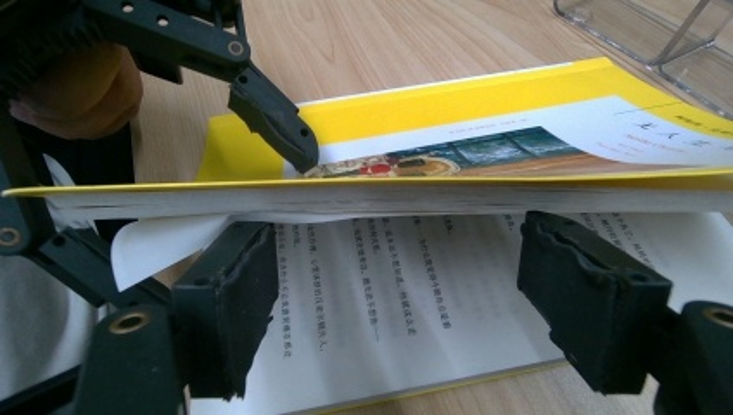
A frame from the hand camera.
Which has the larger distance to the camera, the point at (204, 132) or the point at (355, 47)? the point at (355, 47)
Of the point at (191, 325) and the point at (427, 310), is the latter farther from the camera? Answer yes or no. yes
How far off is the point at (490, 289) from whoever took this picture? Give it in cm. 15.6 cm
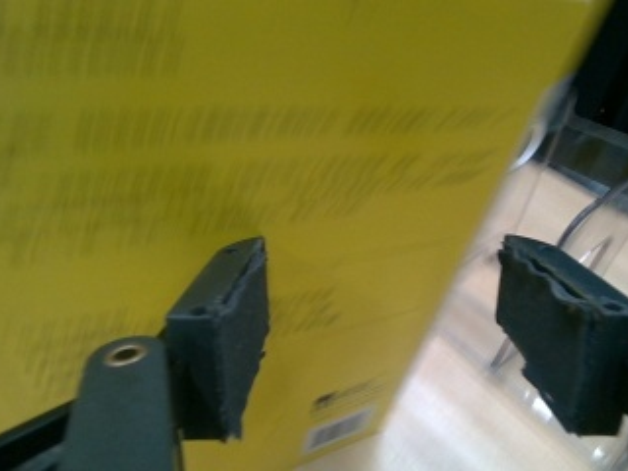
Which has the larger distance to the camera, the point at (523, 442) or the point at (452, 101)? the point at (523, 442)
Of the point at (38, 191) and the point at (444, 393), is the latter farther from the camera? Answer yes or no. yes
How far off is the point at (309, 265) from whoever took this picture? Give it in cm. 13.3 cm
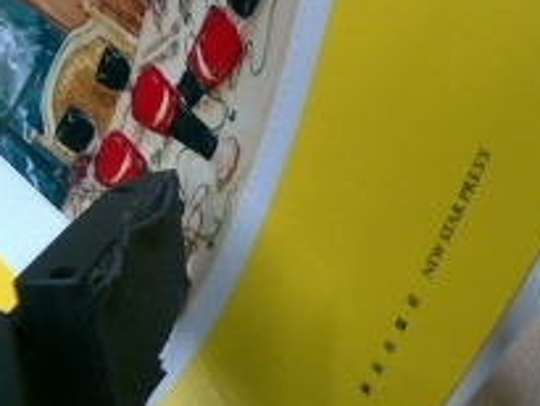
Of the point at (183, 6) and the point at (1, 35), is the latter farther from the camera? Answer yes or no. yes
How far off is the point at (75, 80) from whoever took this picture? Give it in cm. 13.0 cm
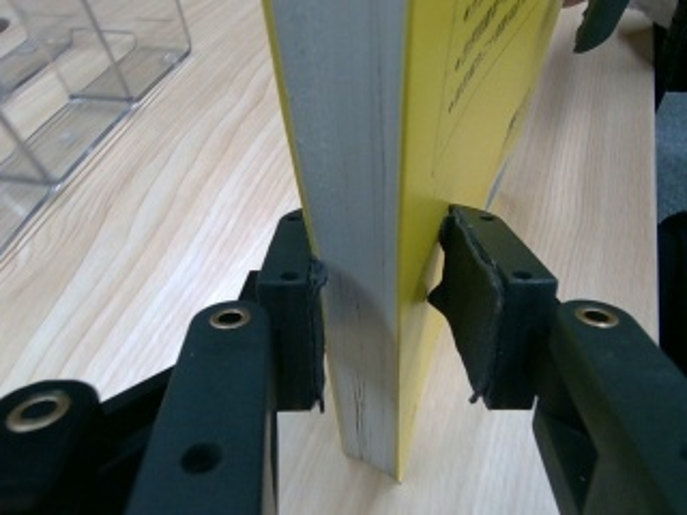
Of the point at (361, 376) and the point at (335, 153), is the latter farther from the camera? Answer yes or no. no
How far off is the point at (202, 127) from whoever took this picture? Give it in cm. 28.4 cm
